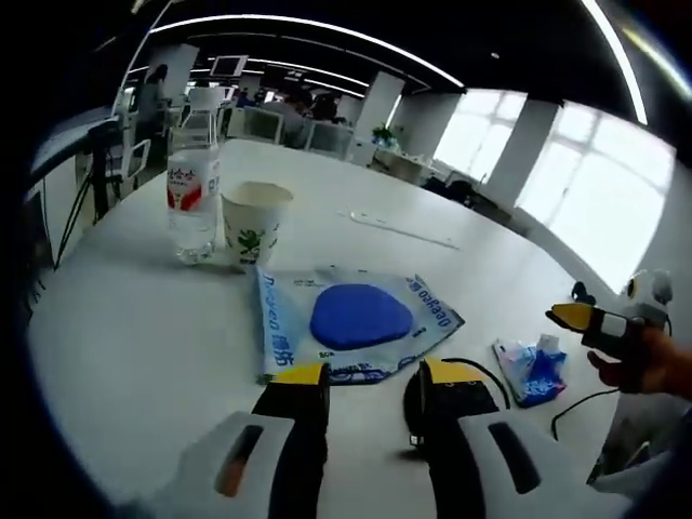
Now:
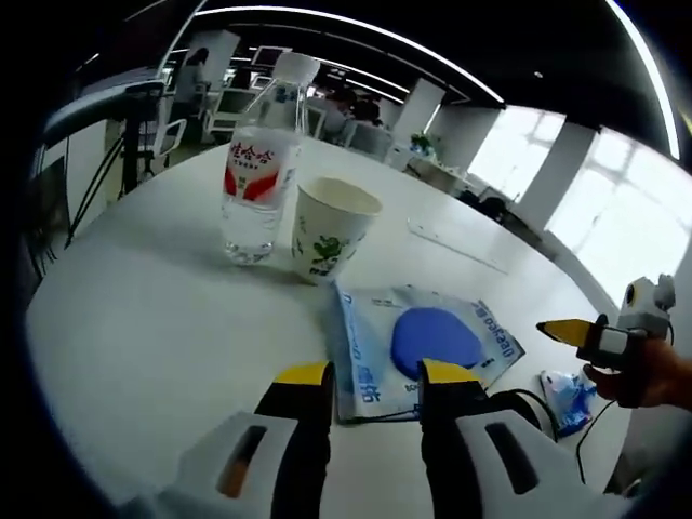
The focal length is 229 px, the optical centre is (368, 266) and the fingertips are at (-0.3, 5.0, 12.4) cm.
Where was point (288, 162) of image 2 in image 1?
[208, 175]
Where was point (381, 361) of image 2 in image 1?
[299, 332]
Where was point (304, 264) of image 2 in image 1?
[235, 256]
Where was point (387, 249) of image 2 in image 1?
[322, 237]
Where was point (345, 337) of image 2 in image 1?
[261, 311]
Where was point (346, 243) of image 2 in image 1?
[262, 234]
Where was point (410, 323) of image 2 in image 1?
[332, 299]
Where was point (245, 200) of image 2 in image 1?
[183, 211]
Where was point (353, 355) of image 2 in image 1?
[267, 325]
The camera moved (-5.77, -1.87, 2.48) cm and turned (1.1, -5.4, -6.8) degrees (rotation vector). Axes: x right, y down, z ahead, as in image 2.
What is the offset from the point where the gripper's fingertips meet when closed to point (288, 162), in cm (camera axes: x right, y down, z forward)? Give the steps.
Match in image 1: (208, 175)
Lens distortion: too large to triangulate
Depth ≈ 14.3 cm
Right of the camera ≈ -5.7 cm
Down from the camera ≈ -7.4 cm
From the fingertips = (right, down, depth) − fingertips = (-5.7, -7.4, 14.3) − (-0.3, 5.0, 12.4) = (-5.4, -12.4, 1.9) cm
Between the fingers? no
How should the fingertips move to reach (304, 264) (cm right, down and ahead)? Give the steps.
Match in image 1: (235, 256)
Lens distortion: too large to triangulate
Depth ≈ 19.0 cm
Right of the camera = (x − centre x) × depth ÷ focal length = (304 − 368) × 19.0 ÷ 229 = -5.3 cm
Down from the camera = (y − centre y) × depth ÷ focal length = (264 − 266) × 19.0 ÷ 229 = -0.2 cm
From the fingertips = (right, down, depth) − fingertips = (-5.3, -0.2, 19.0) − (-0.3, 5.0, 12.4) = (-5.0, -5.2, 6.6) cm
Between the fingers? no
